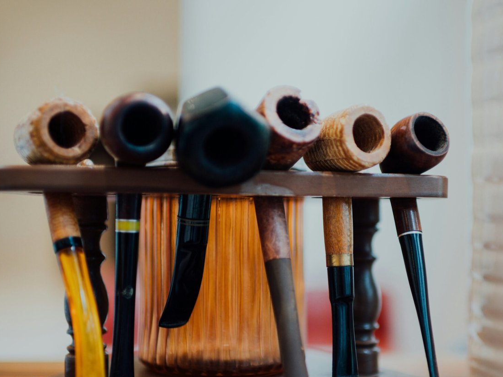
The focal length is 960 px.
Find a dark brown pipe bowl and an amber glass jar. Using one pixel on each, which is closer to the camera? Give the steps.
Dark brown pipe bowl: at (137, 128), depth ≈ 42.3 cm
Amber glass jar: at (222, 292), depth ≈ 50.9 cm
Compare the depths: 42.3 < 50.9
Answer: dark brown pipe bowl
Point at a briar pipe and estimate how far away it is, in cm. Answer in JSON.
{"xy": [274, 236], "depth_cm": 44.8}
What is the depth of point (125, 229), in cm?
43.2
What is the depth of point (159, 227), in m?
0.519
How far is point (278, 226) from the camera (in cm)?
45.0
